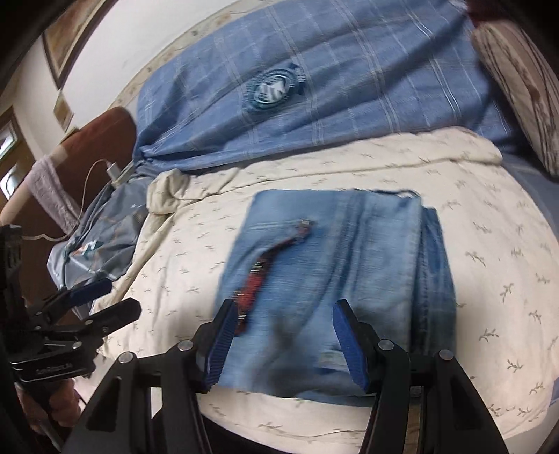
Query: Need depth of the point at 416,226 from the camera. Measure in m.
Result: 0.153 m
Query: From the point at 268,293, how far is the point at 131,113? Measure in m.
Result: 1.262 m
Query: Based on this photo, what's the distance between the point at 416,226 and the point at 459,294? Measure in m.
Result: 0.080 m
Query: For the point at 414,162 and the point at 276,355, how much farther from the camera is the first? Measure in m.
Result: 0.144 m
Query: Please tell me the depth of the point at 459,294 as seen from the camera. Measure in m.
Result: 0.143 m
